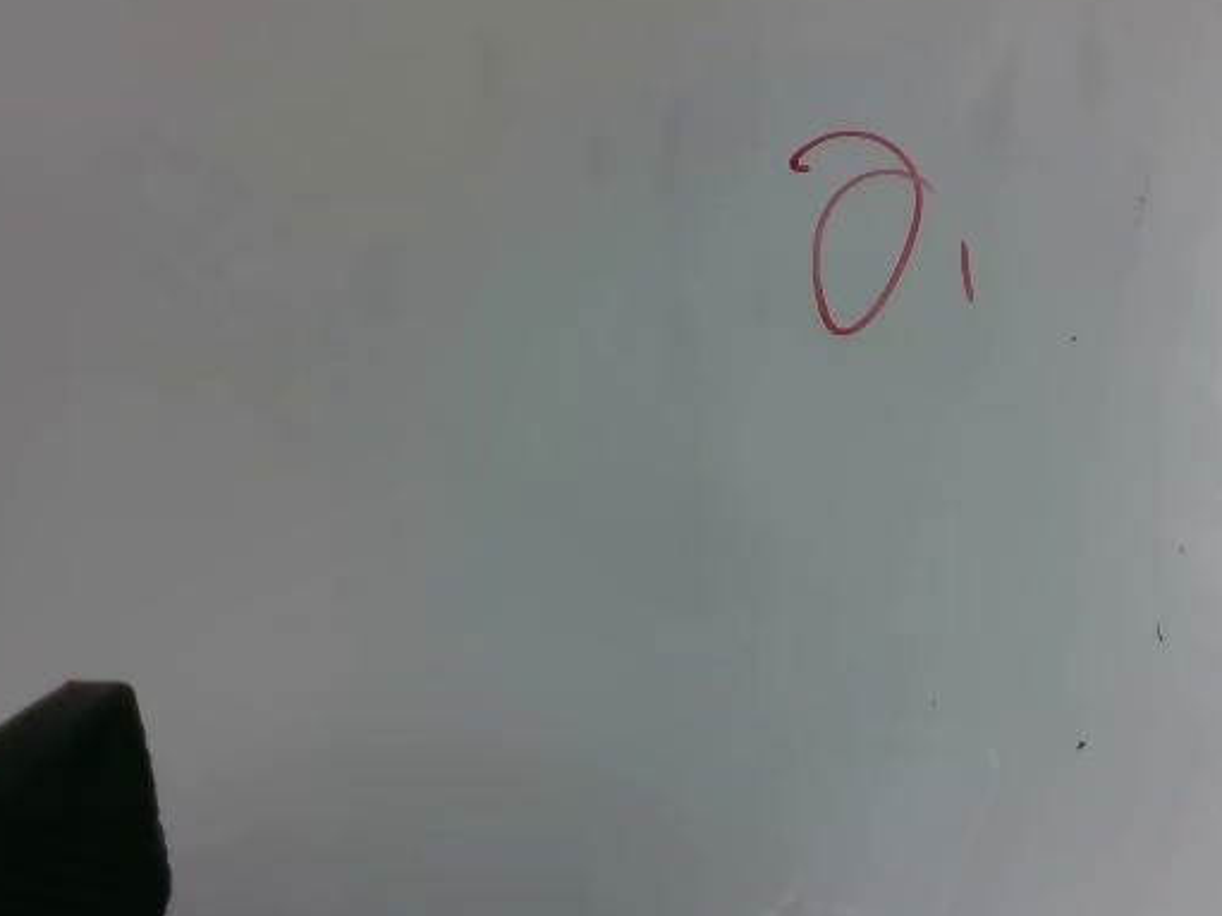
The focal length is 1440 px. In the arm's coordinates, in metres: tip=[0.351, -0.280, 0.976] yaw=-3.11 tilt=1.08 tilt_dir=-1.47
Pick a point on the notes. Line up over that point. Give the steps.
Notes: at (864, 235)
Where the gripper would land: below the image
Error right in the image ≈ 0.013 m
Error up in the image ≈ 0.291 m
Image right, in the arm's axes = (cos(yaw), sin(yaw)) = (cos(-3.11), sin(-3.11)) = (-1.000, -0.032)
Image up, in the arm's axes = (-sin(yaw), cos(yaw)) = (0.032, -1.000)
Move = error right × image right + error up × image up = 0.013 × (-1.000, -0.032) + 0.291 × (0.032, -1.000) = (-0.004, -0.291) m
Goal = tip + move = (0.351, -0.280) + (-0.004, -0.291) = (0.347, -0.571) m
Length of the move = √((-0.004)² + (-0.291)²) = 0.291 m
Lined up before the move (within 0.02 m)? 0.291 ≥ 0.02, so no
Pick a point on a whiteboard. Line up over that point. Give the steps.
Whiteboard: at (443, 467)
Where the gripper would land: below the image
Error right in the image ≈ -0.117 m
Error up in the image ≈ 0.215 m
Image right, in the arm's axes = (cos(yaw), sin(yaw)) = (cos(-3.11), sin(-3.11)) = (-1.000, -0.032)
Image up, in the arm's axes = (-sin(yaw), cos(yaw)) = (0.032, -1.000)
Move = error right × image right + error up × image up = -0.117 × (-1.000, -0.032) + 0.215 × (0.032, -1.000) = (0.124, -0.211) m
Goal = tip + move = (0.351, -0.280) + (0.124, -0.211) = (0.475, -0.491) m
Length of the move = √(0.124² + (-0.211)²) = 0.245 m
Lined up before the move (within 0.02 m)? 0.245 ≥ 0.02, so no
